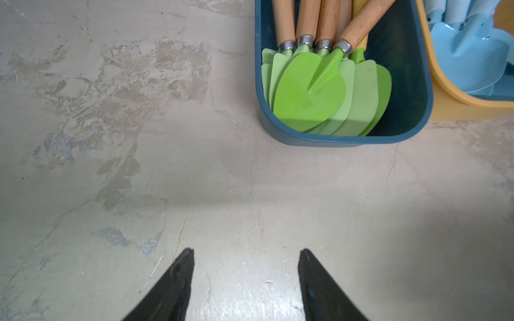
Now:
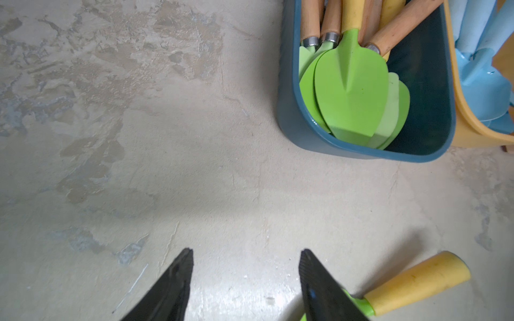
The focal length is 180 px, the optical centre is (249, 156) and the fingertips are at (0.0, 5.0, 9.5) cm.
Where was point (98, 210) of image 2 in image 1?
[124, 213]
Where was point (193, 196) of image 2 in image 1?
[195, 196]
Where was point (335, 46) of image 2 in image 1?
[309, 46]
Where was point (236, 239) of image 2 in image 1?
[234, 231]
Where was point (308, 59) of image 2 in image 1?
[285, 63]
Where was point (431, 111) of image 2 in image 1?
[411, 90]
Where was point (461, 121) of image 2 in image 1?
[446, 96]
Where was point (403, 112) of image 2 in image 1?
[384, 95]
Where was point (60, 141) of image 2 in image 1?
[95, 164]
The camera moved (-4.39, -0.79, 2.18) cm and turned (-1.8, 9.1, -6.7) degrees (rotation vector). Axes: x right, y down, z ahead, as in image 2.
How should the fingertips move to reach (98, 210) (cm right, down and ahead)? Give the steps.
Match in image 1: (124, 213)
Lens distortion: small
Corrected for the turn = (124, 213) rotated by (1.8, -9.1, 6.7) degrees = (71, 196)
Disparity in x = 71 - 98 = -27 px
Pixels from centre = 71 - 249 = -178 px
Depth = (focal length * move right - pixels from centre * move ahead) / disparity = (180 * (-4.39) - (-178) * 2.18) / (-27) = (-790.2 - (-388.04)) / (-27) = -402.16 / (-27) = 14.9 cm
Right of the camera: about -12.5 cm
Down from the camera: about 4.3 cm
Offset = (right, down, depth) - fingertips = (-12.5, 4.3, 14.9) - (0.0, 5.0, 9.5) = (-12.5, -0.7, 5.4) cm
Between the fingers? no
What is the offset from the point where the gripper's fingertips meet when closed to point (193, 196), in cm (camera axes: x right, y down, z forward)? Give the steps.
Match in image 1: (195, 196)
Lens distortion: small
Corrected for the turn = (195, 196) rotated by (1.8, -9.1, 6.7) degrees = (158, 184)
Disparity in x = 158 - 193 = -35 px
Pixels from centre = 158 - 249 = -91 px
Depth = (focal length * move right - pixels from centre * move ahead) / disparity = (180 * (-4.39) - (-91) * 2.18) / (-35) = (-790.2 - (-198.38)) / (-35) = -591.82 / (-35) = 16.9 cm
Right of the camera: about -5.2 cm
Down from the camera: about 3.5 cm
Offset = (right, down, depth) - fingertips = (-5.2, 3.5, 16.9) - (0.0, 5.0, 9.5) = (-5.2, -1.5, 7.4) cm
Between the fingers? no
